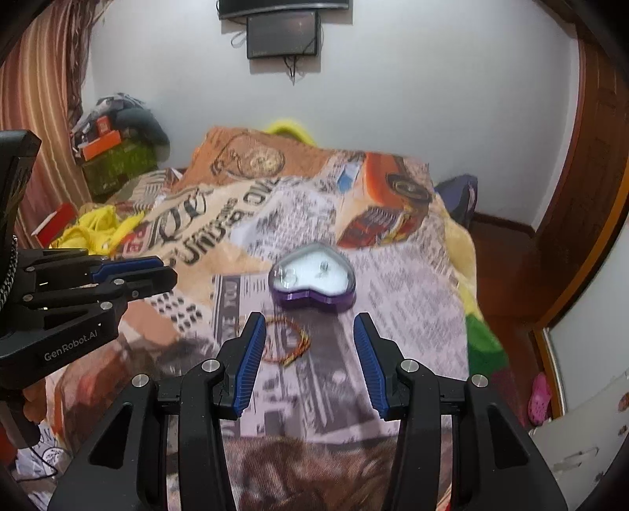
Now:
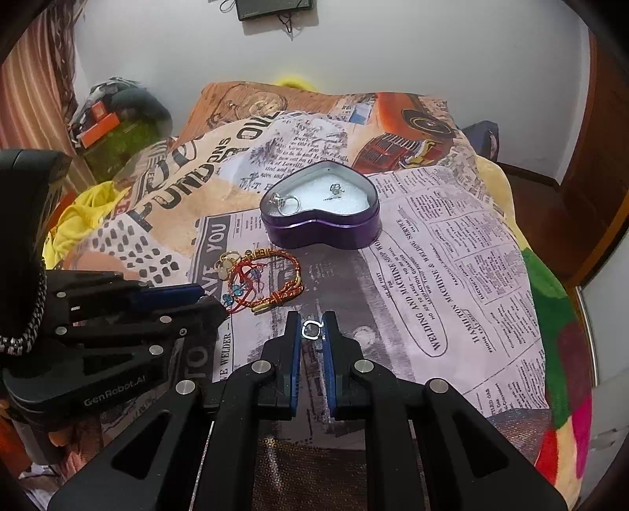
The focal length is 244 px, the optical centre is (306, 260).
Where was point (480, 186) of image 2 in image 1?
[443, 257]
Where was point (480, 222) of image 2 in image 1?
[433, 294]
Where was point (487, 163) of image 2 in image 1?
[455, 229]
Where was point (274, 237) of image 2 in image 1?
[276, 299]
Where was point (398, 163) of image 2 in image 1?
[375, 239]
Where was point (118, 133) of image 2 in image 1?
[118, 152]
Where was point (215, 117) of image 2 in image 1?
[219, 164]
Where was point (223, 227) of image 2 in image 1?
[235, 286]
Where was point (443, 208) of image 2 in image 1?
[405, 283]
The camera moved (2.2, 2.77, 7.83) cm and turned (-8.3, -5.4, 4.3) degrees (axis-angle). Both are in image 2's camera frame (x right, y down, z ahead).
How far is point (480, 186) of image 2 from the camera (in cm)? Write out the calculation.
Match in image 1: (443, 257)
Lens distortion: too large to triangulate
Depth by eye ~ 27.3 cm
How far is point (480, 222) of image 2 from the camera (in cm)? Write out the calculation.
Match in image 1: (433, 294)
Lens distortion: too large to triangulate
Depth by eye ~ 19.0 cm
